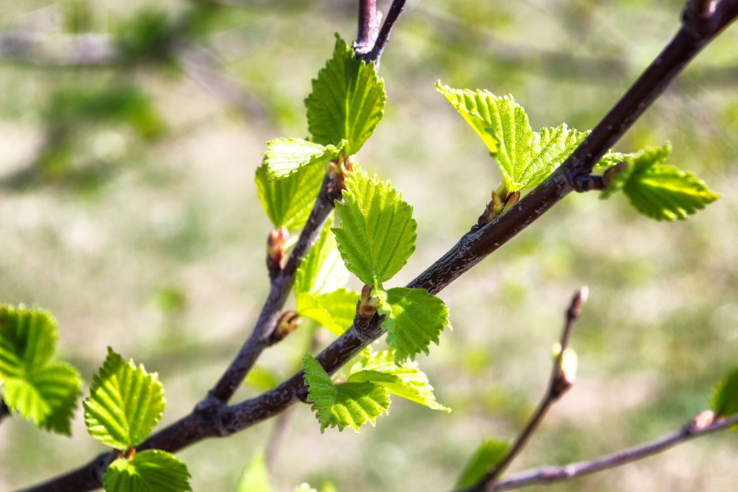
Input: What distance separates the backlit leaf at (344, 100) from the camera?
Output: 17.7 cm
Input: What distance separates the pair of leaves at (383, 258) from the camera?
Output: 16.7 cm
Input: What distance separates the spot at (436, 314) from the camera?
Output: 15.9 cm
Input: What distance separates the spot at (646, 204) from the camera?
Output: 15.1 cm
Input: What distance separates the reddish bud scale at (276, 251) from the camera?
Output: 21.0 cm
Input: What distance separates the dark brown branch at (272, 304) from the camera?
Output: 20.2 cm
